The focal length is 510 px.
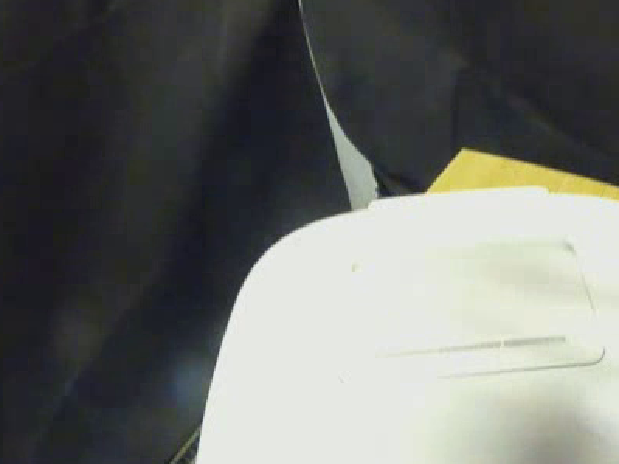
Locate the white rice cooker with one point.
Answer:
[467, 385]

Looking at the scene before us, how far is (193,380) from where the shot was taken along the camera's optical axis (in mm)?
808

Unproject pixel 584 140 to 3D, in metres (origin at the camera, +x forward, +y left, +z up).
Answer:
(0.572, -0.343, 0.152)

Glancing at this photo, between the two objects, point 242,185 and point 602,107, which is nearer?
point 602,107

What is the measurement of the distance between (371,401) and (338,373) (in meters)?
0.022

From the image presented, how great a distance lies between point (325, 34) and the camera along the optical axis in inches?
30.18

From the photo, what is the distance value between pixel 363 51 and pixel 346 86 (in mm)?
84

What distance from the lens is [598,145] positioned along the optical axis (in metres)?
0.554

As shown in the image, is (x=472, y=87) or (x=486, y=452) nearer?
(x=486, y=452)

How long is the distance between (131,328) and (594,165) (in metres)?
0.695

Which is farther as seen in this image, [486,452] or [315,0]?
[315,0]

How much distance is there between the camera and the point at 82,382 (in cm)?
64.0

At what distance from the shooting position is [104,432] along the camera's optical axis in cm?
67.8

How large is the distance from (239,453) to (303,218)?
0.739 metres

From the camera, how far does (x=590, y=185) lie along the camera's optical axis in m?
0.517

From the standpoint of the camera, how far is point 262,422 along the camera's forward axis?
0.195m

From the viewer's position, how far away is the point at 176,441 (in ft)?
2.606

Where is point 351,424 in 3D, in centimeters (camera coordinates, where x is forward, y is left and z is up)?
(18.1, -1.3, -8.4)
